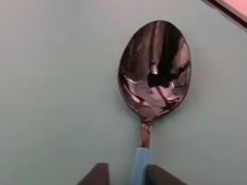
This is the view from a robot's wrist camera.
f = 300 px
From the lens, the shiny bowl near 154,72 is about 13 cm away.
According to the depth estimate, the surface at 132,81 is 12 cm from the camera.
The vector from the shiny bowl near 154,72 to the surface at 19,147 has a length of 6 cm.
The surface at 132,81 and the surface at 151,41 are 2 cm apart.
